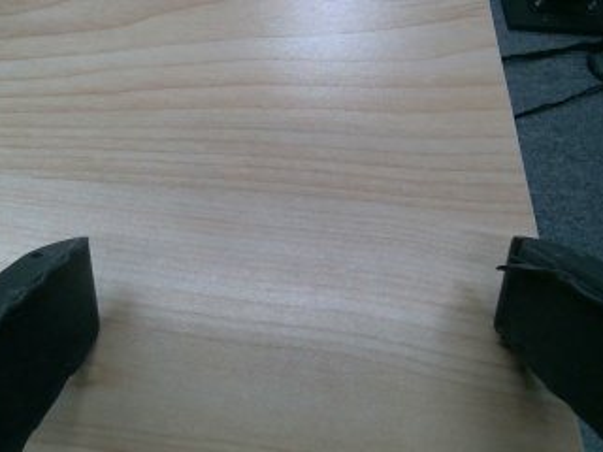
Comparing the spot at [230, 413] and the spot at [596, 98], the smaller distance from the camera belongs to the spot at [230, 413].
The distance from the camera to the spot at [74, 434] is eight centimetres.
Of the spot at [87, 375] and the spot at [48, 19], the camera is closer to the spot at [87, 375].
The scene depth at the spot at [213, 373] is nine centimetres.
The 3D distance between the spot at [0, 234] and the spot at [596, 98] comes to one hundred thirty-five centimetres.
The estimated distance from the spot at [87, 375] to the spot at [213, 373] is three centimetres.
The distance separating the spot at [74, 434] and the spot at [230, 413] is roughly three centimetres.
From the viewpoint of this photo, the spot at [0, 234] is ten centimetres away.
